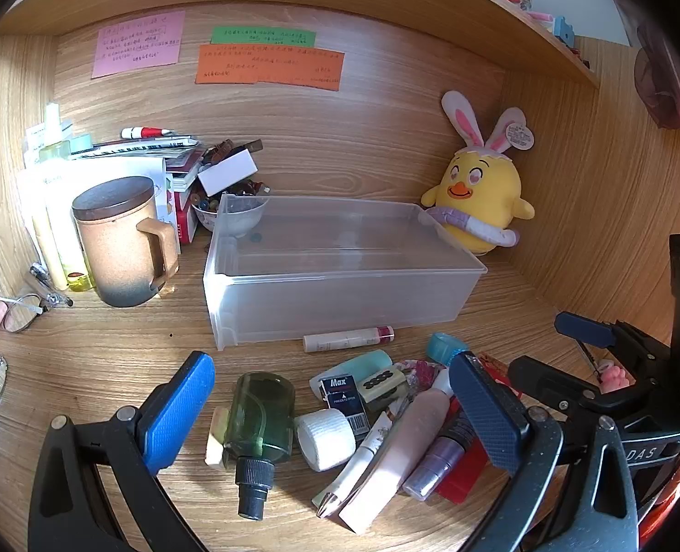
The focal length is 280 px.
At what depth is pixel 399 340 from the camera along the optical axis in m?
0.267

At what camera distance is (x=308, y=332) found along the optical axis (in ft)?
0.795

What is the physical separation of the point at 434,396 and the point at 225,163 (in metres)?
0.335

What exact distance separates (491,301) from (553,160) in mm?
260

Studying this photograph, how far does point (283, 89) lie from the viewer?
0.334 metres

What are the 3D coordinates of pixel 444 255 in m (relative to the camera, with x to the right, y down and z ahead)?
(0.125, -0.025, 0.321)

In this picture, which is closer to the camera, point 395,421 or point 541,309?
point 395,421

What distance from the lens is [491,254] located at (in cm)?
46.0

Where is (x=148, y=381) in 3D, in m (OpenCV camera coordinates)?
(-0.153, 0.086, 0.177)

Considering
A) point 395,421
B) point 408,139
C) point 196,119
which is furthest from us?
point 408,139

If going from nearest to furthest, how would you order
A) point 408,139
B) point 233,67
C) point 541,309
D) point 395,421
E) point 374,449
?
point 374,449 → point 395,421 → point 233,67 → point 541,309 → point 408,139

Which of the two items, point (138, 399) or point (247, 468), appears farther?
point (138, 399)

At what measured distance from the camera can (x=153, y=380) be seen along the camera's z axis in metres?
0.179

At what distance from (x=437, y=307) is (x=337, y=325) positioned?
0.106 metres

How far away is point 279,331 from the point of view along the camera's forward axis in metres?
0.232

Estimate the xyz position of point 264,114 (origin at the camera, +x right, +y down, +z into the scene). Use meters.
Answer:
(-0.108, -0.234, 0.349)

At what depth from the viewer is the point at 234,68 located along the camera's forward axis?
0.963 feet

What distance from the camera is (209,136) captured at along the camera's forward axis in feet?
1.125

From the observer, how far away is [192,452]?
5.66 inches

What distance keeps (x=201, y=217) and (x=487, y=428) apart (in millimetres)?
360

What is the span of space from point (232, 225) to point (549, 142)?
19.68 inches

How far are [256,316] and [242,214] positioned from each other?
15.8 cm
